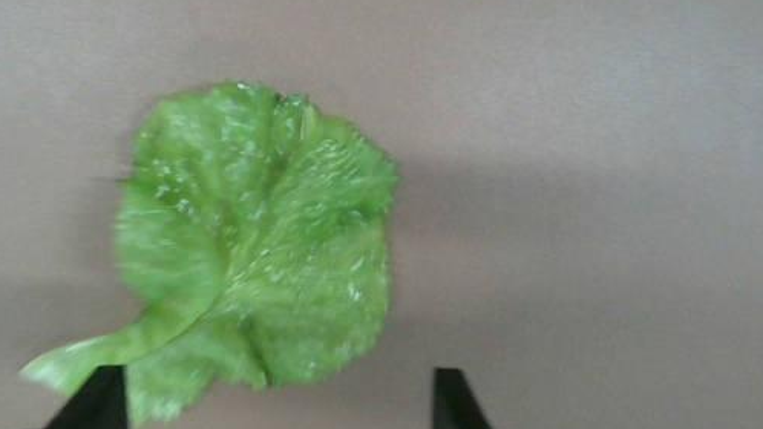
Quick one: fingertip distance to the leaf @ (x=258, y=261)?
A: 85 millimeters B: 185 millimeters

A

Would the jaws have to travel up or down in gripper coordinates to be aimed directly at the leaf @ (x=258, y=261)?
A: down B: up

B

